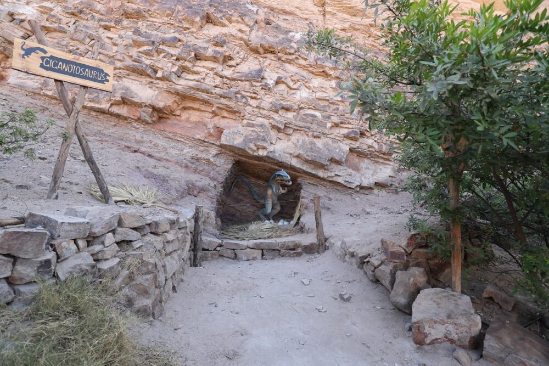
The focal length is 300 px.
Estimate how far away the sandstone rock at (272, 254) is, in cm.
564.8
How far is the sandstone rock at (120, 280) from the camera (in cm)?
275.2
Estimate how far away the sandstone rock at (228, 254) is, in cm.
543.0
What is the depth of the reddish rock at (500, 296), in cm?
321.3
